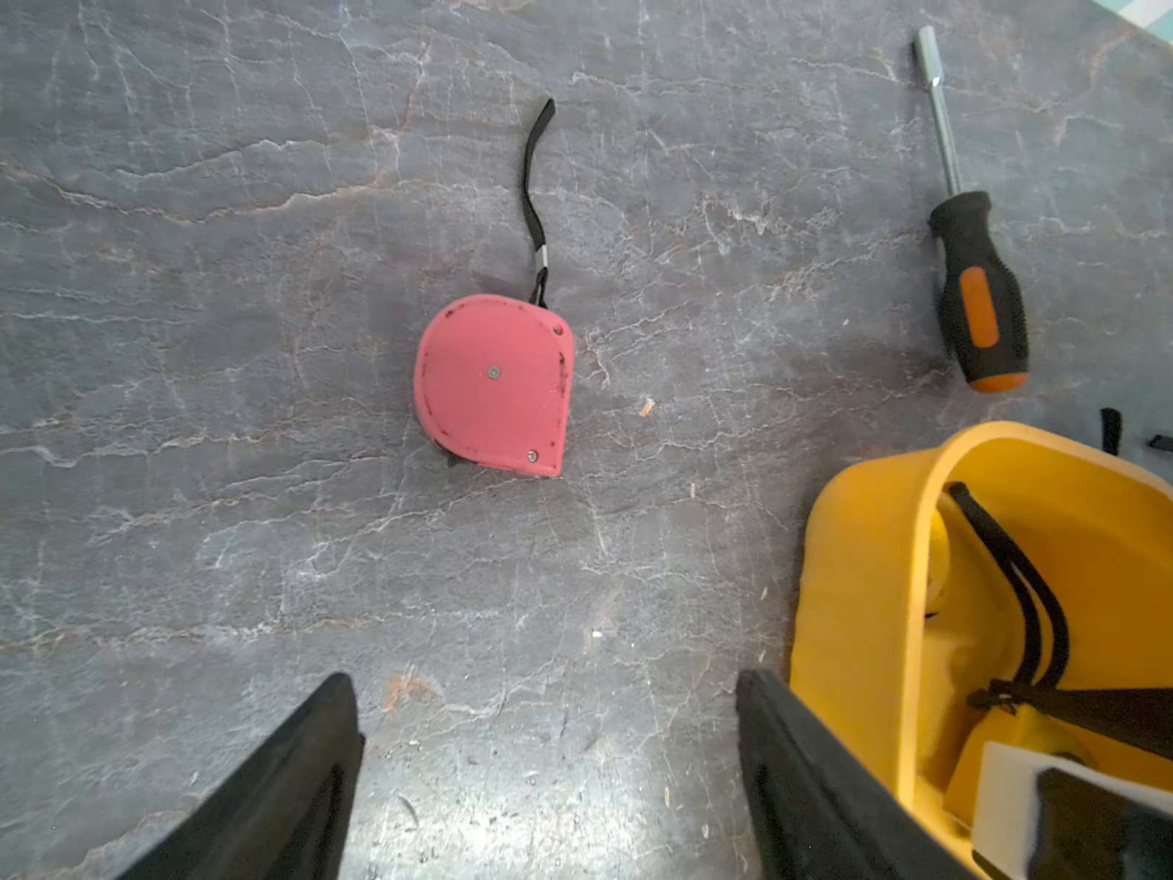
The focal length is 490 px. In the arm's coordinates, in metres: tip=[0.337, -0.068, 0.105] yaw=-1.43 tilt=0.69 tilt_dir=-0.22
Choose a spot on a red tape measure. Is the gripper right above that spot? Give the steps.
Red tape measure: at (493, 386)
Where the gripper would land: (475, 614)
Gap right in the image ≈ 0.002 m
Gap up in the image ≈ 0.077 m
Image right, in the arm's axes = (cos(yaw), sin(yaw)) = (cos(-1.43), sin(-1.43)) = (0.140, -0.990)
Image up, in the arm's axes = (-sin(yaw), cos(yaw)) = (0.990, 0.140)
Move = gap right × image right + gap up × image up = 0.002 × (0.140, -0.990) + 0.077 × (0.990, 0.140) = (0.077, 0.009) m
Goal = tip + move = (0.337, -0.068) + (0.077, 0.009) = (0.414, -0.059) m
Distance to move = √(0.077² + 0.009²) = 0.078 m
Lined up (within 0.02 m)? 0.078 ≥ 0.02, so no
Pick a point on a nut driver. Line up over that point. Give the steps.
Nut driver: at (973, 298)
Where the gripper would land: (475, 614)
Gap right in the image ≈ 0.241 m
Gap up in the image ≈ 0.132 m
Image right, in the arm's axes = (cos(yaw), sin(yaw)) = (cos(-1.43), sin(-1.43)) = (0.140, -0.990)
Image up, in the arm's axes = (-sin(yaw), cos(yaw)) = (0.990, 0.140)
Move = gap right × image right + gap up × image up = 0.241 × (0.140, -0.990) + 0.132 × (0.990, 0.140) = (0.164, -0.220) m
Goal = tip + move = (0.337, -0.068) + (0.164, -0.220) = (0.501, -0.288) m
Distance to move = √(0.164² + (-0.220)²) = 0.274 m
Lined up before the move (within 0.02 m)? 0.274 ≥ 0.02, so no
